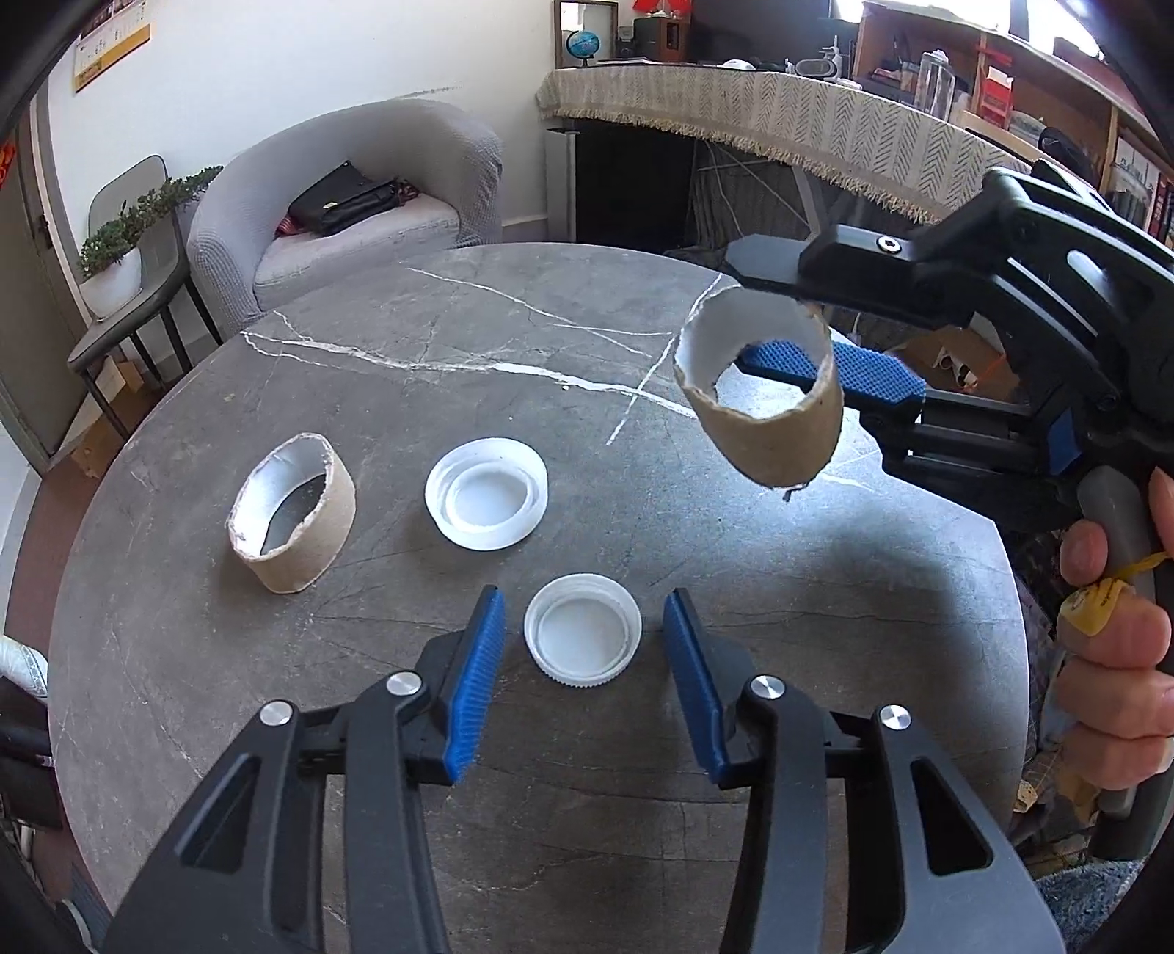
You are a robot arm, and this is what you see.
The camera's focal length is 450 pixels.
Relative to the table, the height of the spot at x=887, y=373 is 0.060 metres.
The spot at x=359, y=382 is 0.000 metres above the table.
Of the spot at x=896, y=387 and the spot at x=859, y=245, the spot at x=859, y=245 is higher.
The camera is 0.123 metres above the table.
